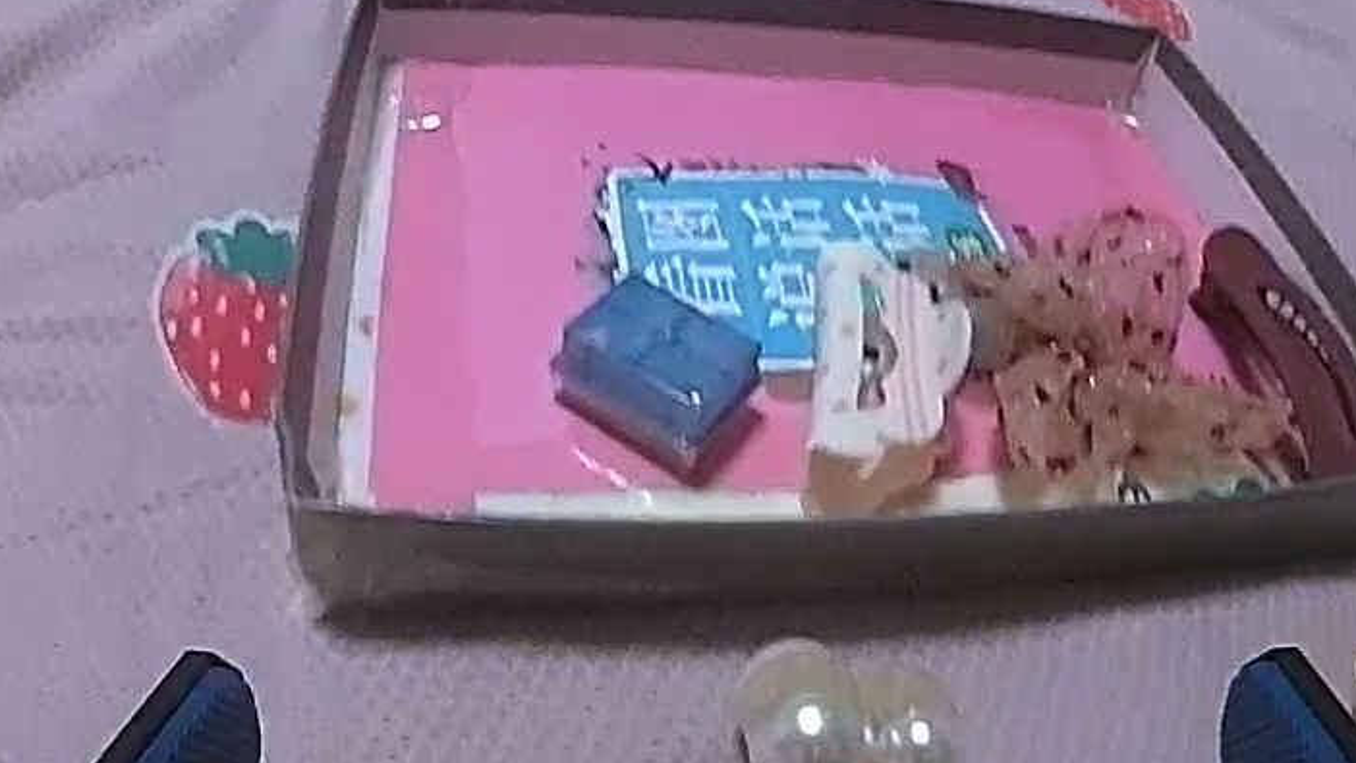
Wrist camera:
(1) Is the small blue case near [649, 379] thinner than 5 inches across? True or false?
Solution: True
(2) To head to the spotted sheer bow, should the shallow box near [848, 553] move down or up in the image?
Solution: Up
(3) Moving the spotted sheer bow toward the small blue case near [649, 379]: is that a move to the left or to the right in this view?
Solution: Left
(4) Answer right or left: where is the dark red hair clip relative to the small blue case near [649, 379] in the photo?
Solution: Right
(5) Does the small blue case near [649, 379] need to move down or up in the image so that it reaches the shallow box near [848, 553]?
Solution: Down
